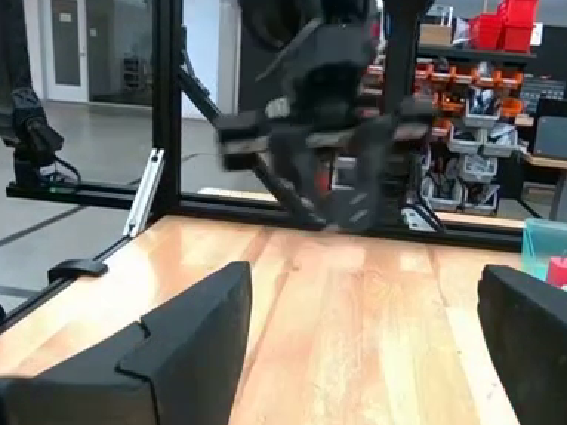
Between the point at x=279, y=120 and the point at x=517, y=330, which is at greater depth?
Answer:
The point at x=279, y=120.
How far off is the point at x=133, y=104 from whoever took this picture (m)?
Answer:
About 5.09m.
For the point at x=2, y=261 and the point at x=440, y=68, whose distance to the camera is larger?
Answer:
The point at x=2, y=261.
